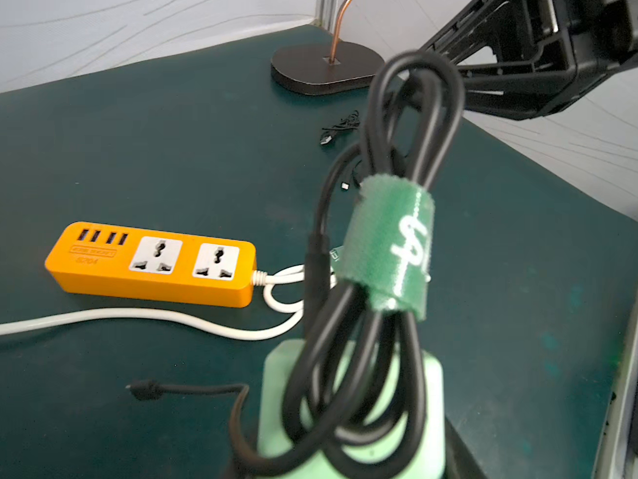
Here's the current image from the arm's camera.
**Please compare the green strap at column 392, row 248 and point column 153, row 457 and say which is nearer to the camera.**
The green strap at column 392, row 248 is the nearer one.

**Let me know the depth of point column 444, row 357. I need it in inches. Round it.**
The camera is 12 inches from point column 444, row 357.

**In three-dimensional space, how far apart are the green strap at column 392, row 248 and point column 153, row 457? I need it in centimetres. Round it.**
Around 25 centimetres.

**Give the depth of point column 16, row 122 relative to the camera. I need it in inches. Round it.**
Roughly 16 inches.

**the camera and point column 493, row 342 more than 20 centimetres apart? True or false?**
True

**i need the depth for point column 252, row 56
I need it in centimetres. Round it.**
Looks like 58 centimetres.

